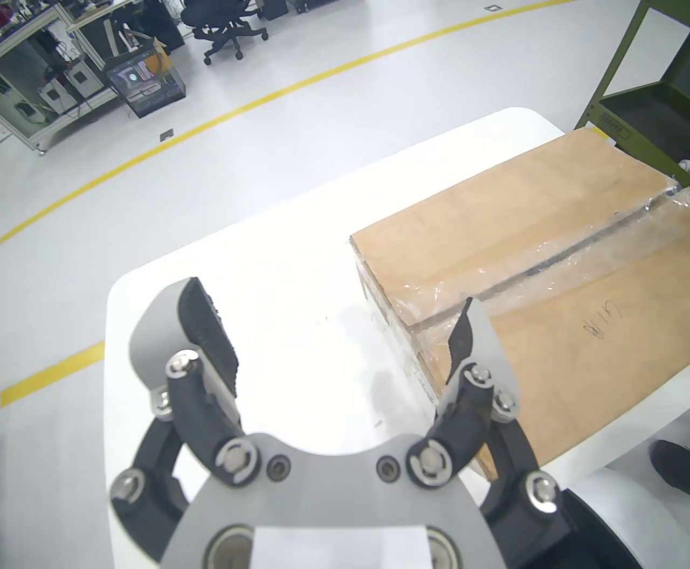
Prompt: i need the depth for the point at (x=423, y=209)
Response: The camera is 269 mm from the point at (x=423, y=209).

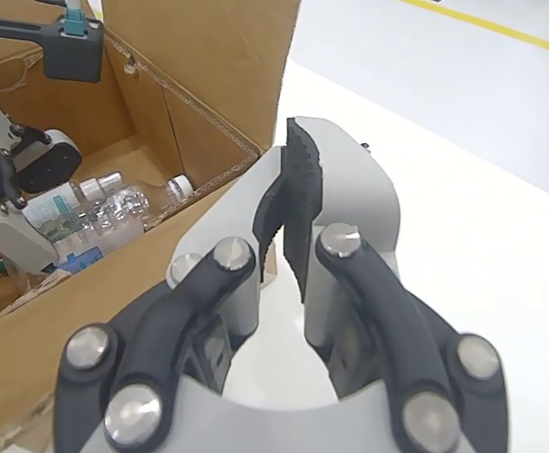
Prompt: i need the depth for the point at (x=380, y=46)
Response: The camera is 1771 mm from the point at (x=380, y=46).

